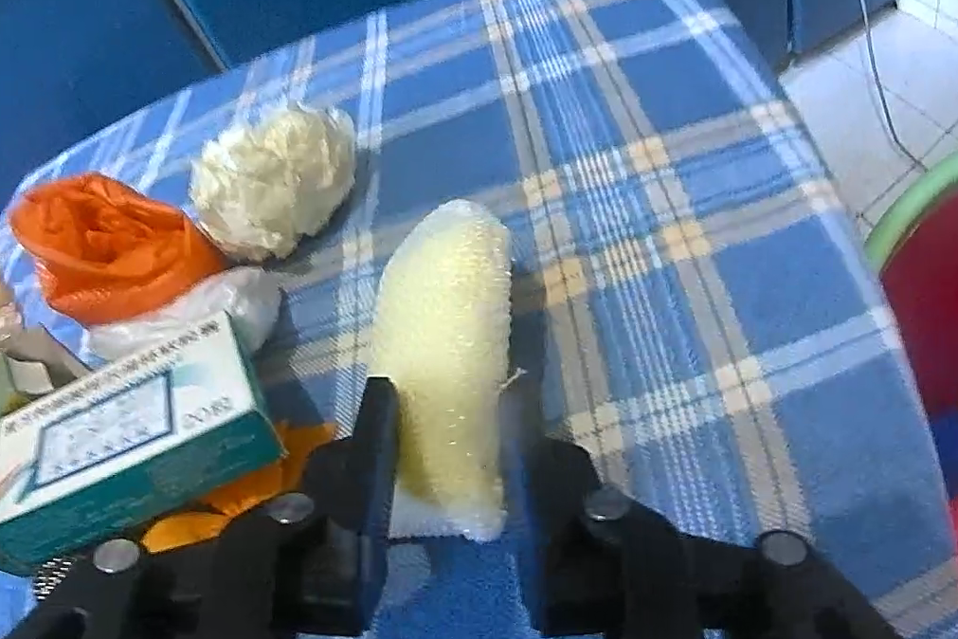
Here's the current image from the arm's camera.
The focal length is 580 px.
The orange bag at pixel (104,246) and the teal carton at pixel (133,446) are four inches apart.
The vector from the pale foam wrap at pixel (445,360) to the checked tablecloth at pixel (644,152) has a length of four inches.
Looking at the checked tablecloth and the pale foam wrap, the one further back is the checked tablecloth.
The camera is separated from the orange bag by seven inches.
Judging by eye, the teal carton is five inches from the camera.
